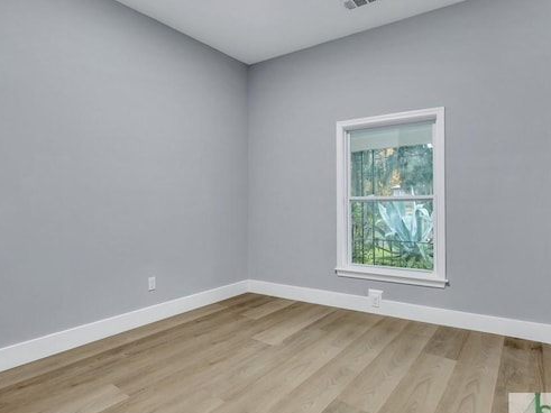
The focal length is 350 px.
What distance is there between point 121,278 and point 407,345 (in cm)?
244

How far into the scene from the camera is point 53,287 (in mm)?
2574

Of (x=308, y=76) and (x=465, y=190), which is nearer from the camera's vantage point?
(x=465, y=190)

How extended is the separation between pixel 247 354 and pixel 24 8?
2965 millimetres

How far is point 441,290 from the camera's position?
3233 millimetres

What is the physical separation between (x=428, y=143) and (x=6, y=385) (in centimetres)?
380

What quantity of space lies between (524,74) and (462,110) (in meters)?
0.49

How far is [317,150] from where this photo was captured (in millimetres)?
3966

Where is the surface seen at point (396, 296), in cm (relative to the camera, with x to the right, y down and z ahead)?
(117, 88, 345)

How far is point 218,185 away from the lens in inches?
159

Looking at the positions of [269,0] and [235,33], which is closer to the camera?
[269,0]

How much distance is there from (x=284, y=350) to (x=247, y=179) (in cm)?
236

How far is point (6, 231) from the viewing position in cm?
232

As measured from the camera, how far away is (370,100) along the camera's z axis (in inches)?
142

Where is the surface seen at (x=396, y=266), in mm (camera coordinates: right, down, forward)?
(1228, 609, 3608)

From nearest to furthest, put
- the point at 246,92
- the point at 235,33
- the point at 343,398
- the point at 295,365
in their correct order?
the point at 343,398, the point at 295,365, the point at 235,33, the point at 246,92

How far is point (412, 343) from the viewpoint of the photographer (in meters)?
2.80

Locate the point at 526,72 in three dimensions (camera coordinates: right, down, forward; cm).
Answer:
(204, -109, 289)

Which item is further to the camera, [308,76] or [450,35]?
[308,76]

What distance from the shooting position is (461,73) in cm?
315

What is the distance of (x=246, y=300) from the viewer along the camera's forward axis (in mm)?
4057

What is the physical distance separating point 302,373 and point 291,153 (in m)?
2.52

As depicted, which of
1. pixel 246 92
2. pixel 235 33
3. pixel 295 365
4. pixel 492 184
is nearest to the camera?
pixel 295 365
